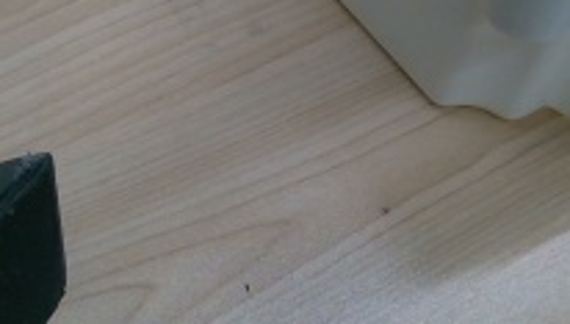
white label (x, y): No white label in this image
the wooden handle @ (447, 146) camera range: No wooden handle visible
sensor-to-surface at (208, 275) distance: 165 mm
